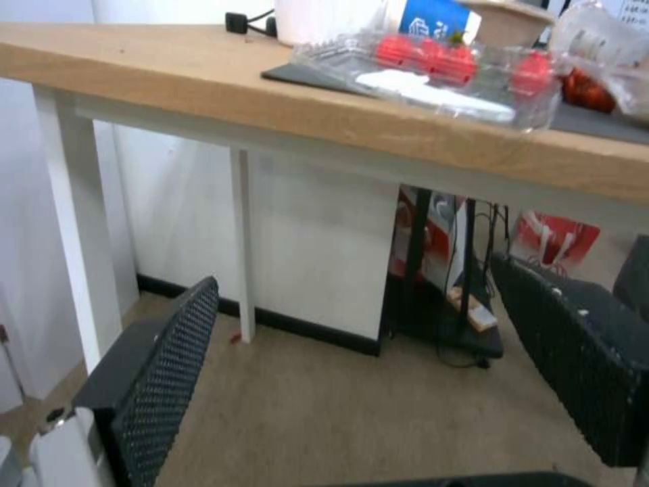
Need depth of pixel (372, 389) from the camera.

about 102.2 cm

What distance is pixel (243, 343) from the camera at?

about 110.0 cm

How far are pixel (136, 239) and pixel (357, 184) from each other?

about 81.0 cm

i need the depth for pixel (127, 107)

about 31.2 cm

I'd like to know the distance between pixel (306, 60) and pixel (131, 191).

about 104.4 cm

